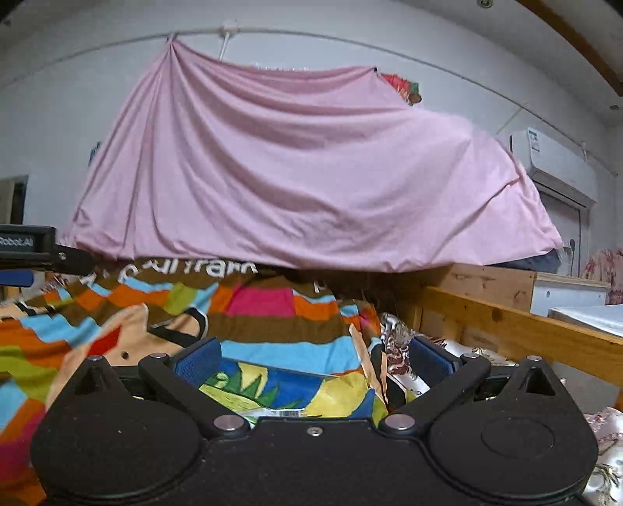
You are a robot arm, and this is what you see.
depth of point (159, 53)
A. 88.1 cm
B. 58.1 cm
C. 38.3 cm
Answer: A. 88.1 cm
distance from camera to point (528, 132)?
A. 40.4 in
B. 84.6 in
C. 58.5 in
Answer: A. 40.4 in
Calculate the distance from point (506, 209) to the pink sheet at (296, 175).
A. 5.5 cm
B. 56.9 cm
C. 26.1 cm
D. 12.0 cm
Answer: B. 56.9 cm
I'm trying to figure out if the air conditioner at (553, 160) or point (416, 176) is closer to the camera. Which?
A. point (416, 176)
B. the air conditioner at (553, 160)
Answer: A. point (416, 176)
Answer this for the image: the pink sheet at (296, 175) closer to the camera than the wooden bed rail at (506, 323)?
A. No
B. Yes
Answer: A. No
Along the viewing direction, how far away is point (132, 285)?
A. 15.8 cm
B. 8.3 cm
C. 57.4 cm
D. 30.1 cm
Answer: C. 57.4 cm
